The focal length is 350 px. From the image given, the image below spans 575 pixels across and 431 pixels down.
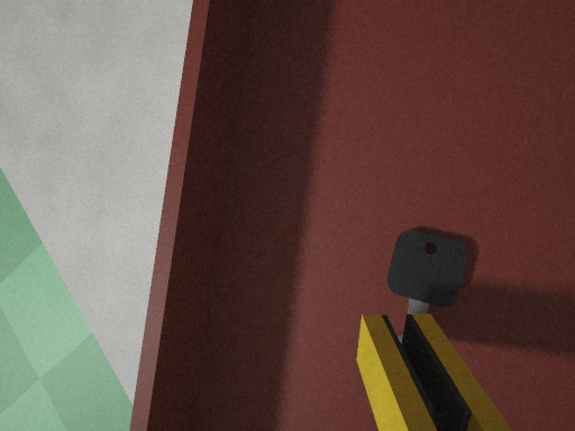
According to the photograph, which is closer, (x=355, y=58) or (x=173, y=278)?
(x=173, y=278)

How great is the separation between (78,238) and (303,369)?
0.114 meters

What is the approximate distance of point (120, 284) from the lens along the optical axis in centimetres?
14.8

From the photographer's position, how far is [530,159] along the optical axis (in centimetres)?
11.0

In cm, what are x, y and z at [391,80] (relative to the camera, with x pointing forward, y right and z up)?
(12.2, 3.7, 4.8)

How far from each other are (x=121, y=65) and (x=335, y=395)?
0.163 metres

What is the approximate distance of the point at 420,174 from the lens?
0.386 feet

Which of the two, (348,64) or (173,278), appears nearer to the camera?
(173,278)

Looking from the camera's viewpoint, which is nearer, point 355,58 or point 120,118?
point 355,58

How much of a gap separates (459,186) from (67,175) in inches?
6.47

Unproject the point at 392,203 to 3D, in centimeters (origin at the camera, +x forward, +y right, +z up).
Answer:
(11.9, 3.6, 0.4)

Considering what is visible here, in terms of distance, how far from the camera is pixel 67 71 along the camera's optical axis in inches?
6.42

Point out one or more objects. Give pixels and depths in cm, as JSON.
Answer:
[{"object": "tray", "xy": [335, 193], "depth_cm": 12.4}, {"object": "key", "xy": [426, 271], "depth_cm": 11.2}]

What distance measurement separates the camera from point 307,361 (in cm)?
12.3

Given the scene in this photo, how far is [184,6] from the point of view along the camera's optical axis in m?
0.149

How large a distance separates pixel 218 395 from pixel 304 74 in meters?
0.126

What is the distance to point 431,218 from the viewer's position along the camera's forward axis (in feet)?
0.380

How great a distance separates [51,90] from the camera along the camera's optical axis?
165 millimetres
